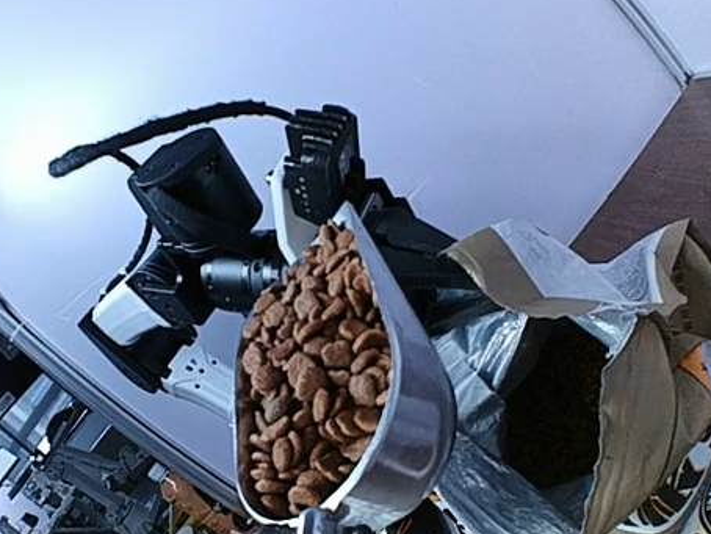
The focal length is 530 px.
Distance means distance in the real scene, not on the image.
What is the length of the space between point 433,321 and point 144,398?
613 mm

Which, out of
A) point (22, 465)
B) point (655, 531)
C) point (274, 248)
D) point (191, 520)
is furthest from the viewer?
point (22, 465)

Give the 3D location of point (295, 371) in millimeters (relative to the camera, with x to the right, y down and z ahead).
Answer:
(-15, 26, 128)

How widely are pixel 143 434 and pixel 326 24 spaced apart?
0.66 metres

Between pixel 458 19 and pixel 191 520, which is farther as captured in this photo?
pixel 191 520

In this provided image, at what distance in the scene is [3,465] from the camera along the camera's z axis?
3.36 meters

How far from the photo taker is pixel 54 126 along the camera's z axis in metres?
0.65

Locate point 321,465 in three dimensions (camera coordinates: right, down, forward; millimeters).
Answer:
(-7, 43, 111)

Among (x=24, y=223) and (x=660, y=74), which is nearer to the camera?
(x=24, y=223)

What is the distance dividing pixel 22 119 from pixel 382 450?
0.77m

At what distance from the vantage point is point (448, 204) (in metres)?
0.75

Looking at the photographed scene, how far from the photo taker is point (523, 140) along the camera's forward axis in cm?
75.1

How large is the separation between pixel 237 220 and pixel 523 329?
0.17 meters

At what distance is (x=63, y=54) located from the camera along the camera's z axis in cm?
62.8

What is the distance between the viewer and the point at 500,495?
20.3 centimetres

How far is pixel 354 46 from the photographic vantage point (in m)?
0.69

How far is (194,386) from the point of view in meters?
0.56

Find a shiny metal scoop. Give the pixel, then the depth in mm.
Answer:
(418,414), 100 mm
